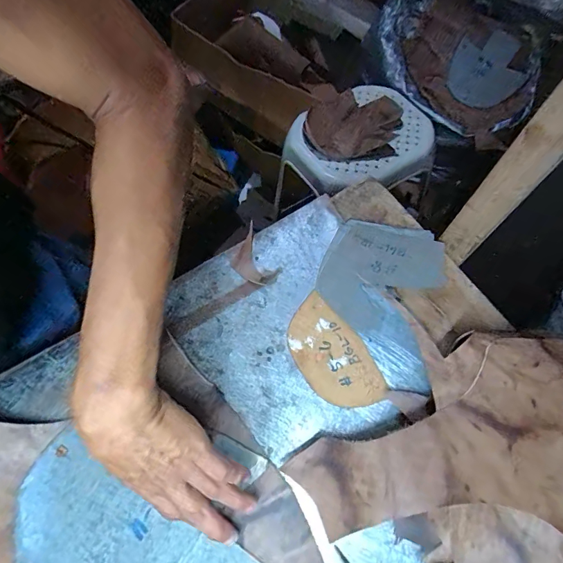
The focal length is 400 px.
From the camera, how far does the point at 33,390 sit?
41.4 cm

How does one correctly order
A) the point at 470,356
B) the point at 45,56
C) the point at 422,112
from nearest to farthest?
1. the point at 45,56
2. the point at 470,356
3. the point at 422,112

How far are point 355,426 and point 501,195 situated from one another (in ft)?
0.877

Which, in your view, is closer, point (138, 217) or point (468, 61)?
point (138, 217)

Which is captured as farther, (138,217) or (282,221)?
(282,221)

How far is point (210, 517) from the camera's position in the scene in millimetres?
346

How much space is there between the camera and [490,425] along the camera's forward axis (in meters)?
0.339

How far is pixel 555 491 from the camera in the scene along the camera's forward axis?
317 millimetres

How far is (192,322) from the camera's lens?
44.1 centimetres

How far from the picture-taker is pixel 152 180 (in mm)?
287

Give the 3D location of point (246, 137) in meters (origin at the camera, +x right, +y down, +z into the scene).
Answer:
(-0.126, -0.520, 1.423)

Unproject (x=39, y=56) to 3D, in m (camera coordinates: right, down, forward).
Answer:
(-0.132, -0.123, 0.219)

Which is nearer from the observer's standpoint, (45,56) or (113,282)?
(45,56)

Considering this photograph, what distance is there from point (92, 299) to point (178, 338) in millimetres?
157

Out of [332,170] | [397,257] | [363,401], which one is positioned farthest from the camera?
[332,170]

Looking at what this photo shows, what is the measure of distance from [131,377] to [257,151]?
126.6cm

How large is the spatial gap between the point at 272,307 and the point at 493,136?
0.827m

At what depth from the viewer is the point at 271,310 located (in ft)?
1.462

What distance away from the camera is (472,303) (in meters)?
0.442

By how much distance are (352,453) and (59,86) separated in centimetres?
35.1

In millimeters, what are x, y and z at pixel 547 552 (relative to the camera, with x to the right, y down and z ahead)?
(210, 214, 317)

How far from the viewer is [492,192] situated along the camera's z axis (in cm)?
37.9

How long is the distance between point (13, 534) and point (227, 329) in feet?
0.826
